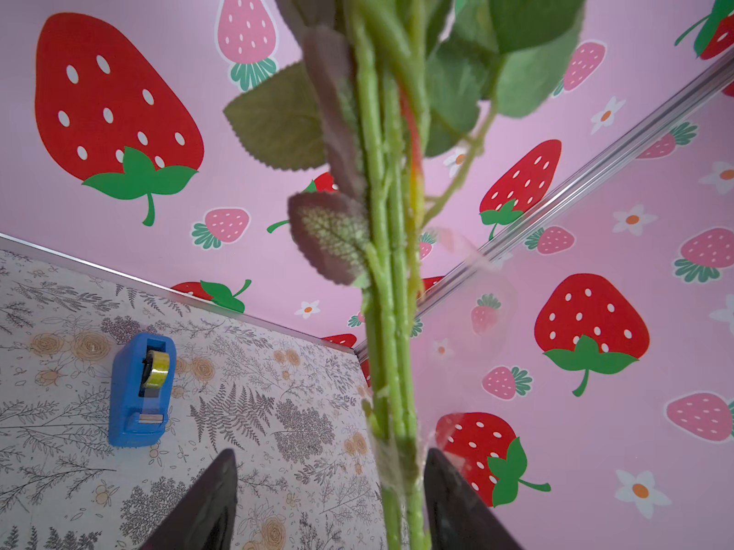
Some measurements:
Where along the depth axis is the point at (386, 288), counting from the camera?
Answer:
I'd estimate 7.9cm.
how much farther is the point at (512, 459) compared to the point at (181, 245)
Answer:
Estimated 19.2cm.
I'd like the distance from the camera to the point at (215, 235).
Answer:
Close to 45.4cm.
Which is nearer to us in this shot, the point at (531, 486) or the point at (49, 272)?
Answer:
The nearer one is the point at (49, 272).
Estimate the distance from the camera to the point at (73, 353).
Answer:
32.0cm, roughly.
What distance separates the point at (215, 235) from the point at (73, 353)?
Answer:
I'd say 22.2cm.
